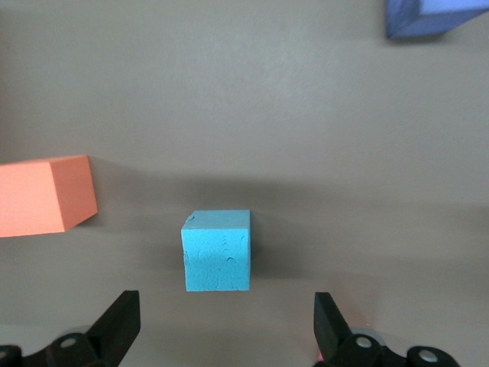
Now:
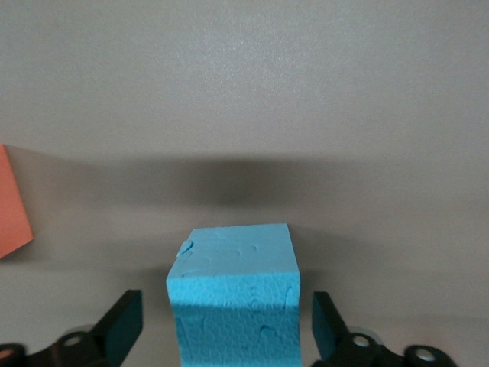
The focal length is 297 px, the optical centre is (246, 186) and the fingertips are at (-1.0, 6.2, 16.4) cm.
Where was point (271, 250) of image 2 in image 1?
[237, 221]
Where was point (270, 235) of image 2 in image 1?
[238, 214]
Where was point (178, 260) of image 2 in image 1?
[186, 223]
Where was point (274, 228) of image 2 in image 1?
[241, 211]
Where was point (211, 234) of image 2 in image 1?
[204, 213]
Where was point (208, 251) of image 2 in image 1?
[202, 220]
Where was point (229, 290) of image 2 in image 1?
[212, 236]
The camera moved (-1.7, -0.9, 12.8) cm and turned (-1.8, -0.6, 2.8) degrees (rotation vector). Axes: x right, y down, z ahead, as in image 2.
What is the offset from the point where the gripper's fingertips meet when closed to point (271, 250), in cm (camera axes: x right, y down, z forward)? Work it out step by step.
In image 1: (237, 221)
Lens distortion: small
Without the rotation = (237, 221) rotated by (1.8, 0.6, -2.8) degrees = (242, 212)
Shift in y = 212 - 250 = -38 px
Pixels from centre = 212 - 186 = 26 px
Depth = (focal length * move down - pixels from centre * move ahead) / shift = (297 * (-0.9) - 26 * 12.8) / (-38) = (-267.3 - 332.8) / (-38) = -600.1 / (-38) = 15.8 cm
Right of the camera = (x - centre x) * depth / focal length = (271 - 246) * 15.8 / 297 = 1.3 cm
Down from the camera = (y - centre y) * depth / focal length = (250 - 186) * 15.8 / 297 = 3.4 cm
From the fingertips = (right, down, depth) - fingertips = (1.3, 3.4, 15.8) - (-1.0, 6.2, 16.4) = (2.3, -2.8, -0.6) cm
Would the fingertips close on that exact spot? no
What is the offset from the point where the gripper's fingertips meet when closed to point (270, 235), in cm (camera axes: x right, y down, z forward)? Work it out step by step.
In image 1: (238, 214)
Lens distortion: small
Without the rotation = (238, 214) rotated by (1.8, 0.6, -2.8) degrees = (242, 205)
Shift in y = 205 - 235 = -30 px
Pixels from centre = 205 - 186 = 19 px
Depth = (focal length * move down - pixels from centre * move ahead) / shift = (297 * (-0.9) - 19 * 12.8) / (-30) = (-267.3 - 243.2) / (-30) = -510.5 / (-30) = 17.0 cm
Right of the camera = (x - centre x) * depth / focal length = (270 - 246) * 17.0 / 297 = 1.4 cm
Down from the camera = (y - centre y) * depth / focal length = (235 - 186) * 17.0 / 297 = 2.8 cm
From the fingertips = (right, down, depth) - fingertips = (1.4, 2.8, 17.0) - (-1.0, 6.2, 16.4) = (2.4, -3.4, 0.6) cm
Would the fingertips close on that exact spot? no
